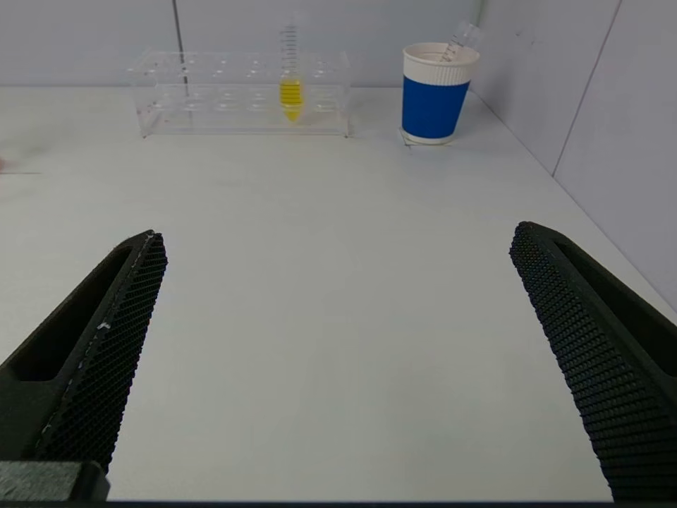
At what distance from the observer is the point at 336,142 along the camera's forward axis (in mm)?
515

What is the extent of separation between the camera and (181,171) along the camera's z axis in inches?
17.53

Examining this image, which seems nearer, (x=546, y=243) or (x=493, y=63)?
(x=546, y=243)

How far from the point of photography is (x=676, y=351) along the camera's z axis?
8.7cm

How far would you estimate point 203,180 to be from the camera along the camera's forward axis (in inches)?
17.02

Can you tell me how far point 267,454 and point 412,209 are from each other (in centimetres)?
25.5

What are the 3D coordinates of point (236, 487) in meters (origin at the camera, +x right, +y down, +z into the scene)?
(-0.048, 0.109, 0.209)

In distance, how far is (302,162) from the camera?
471 millimetres

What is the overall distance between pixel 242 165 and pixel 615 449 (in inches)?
16.57

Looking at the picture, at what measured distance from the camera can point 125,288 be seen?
0.10 m

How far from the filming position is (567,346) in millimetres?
103

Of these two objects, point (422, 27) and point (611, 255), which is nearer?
point (611, 255)

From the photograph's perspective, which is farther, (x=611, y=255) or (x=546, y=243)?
(x=611, y=255)

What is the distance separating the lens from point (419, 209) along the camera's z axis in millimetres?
411

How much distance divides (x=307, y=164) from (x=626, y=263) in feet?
0.95

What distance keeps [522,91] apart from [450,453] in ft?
1.43

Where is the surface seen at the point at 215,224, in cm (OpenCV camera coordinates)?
(-10.3, -2.4, 37.6)

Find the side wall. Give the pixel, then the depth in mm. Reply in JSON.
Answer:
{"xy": [660, 127], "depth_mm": 340}
